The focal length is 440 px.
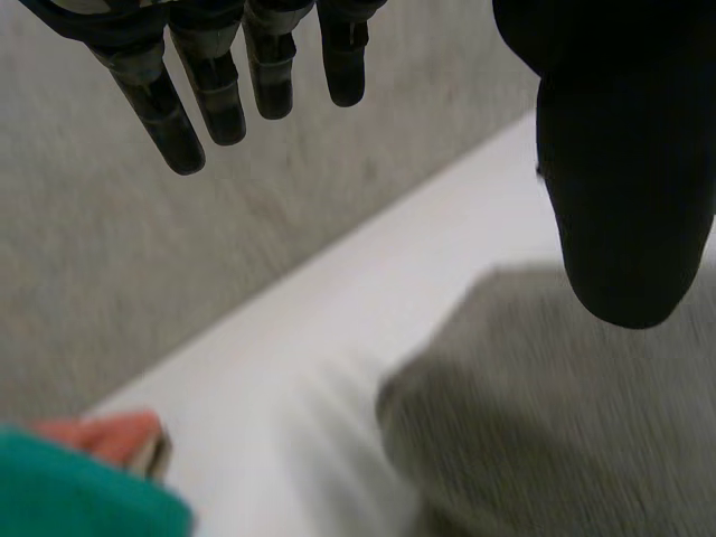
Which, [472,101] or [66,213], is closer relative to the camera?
[66,213]

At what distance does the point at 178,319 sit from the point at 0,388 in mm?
224

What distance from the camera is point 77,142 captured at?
1.782ft

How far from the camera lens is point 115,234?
57.8cm

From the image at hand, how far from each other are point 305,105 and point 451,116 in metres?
0.268

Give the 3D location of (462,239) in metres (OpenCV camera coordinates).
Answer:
(0.113, -0.035, 0.482)

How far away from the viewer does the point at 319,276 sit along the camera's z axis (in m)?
0.610

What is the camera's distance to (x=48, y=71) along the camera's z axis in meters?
0.519

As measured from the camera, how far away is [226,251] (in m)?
0.644

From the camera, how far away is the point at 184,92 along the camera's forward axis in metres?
0.583

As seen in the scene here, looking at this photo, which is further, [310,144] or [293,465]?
[310,144]

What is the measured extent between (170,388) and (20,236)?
0.866 ft

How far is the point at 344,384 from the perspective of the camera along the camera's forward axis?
1.170 ft

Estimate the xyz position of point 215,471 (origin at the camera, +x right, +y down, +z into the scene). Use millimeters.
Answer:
(-111, 154, 337)

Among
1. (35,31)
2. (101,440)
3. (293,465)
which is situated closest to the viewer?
(293,465)

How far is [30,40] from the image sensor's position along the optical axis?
20.00 inches

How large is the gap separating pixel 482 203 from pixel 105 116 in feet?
1.602

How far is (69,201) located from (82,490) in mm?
413

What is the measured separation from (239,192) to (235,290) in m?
0.145

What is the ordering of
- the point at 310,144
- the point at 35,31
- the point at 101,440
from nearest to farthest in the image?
1. the point at 101,440
2. the point at 35,31
3. the point at 310,144

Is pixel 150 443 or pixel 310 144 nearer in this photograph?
pixel 150 443

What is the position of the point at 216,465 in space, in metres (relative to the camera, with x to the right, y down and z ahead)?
(-0.112, 0.153, 0.344)

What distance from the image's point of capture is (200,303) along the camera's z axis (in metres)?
0.640
